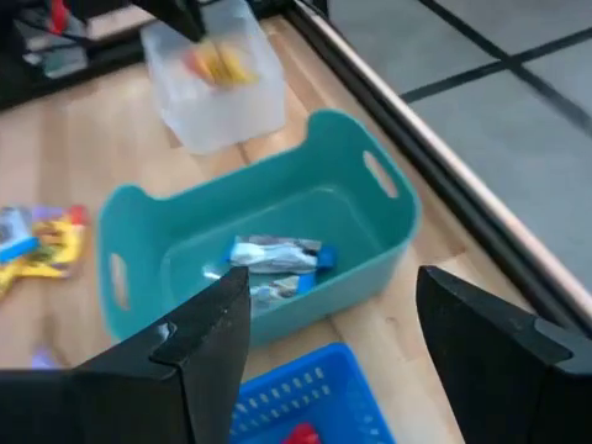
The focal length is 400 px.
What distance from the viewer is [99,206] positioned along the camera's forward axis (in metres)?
0.41

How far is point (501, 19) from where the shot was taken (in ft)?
6.28

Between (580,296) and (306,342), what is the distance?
18.7 cm

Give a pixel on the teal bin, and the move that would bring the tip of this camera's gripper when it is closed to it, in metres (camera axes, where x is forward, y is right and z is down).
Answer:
(389, 228), offset (0.187, 0.055, -0.013)

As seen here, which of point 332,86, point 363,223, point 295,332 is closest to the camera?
point 295,332

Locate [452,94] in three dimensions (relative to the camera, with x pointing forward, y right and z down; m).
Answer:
(1.647, 0.650, -0.531)

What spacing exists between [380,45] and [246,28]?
1.63m

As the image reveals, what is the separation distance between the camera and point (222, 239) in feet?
1.15

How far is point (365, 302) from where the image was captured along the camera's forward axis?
30.0cm

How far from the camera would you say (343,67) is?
1.501 ft

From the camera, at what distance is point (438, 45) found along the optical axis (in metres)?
1.87

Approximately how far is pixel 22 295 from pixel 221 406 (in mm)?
359

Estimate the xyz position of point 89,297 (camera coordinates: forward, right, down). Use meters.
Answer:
(0.344, -0.175, 0.064)

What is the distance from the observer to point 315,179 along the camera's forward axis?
0.36m

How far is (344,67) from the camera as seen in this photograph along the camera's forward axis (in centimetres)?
45.7

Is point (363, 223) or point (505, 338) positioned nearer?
point (505, 338)

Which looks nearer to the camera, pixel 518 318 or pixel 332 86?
pixel 518 318

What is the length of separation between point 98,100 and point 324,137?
1.154 feet
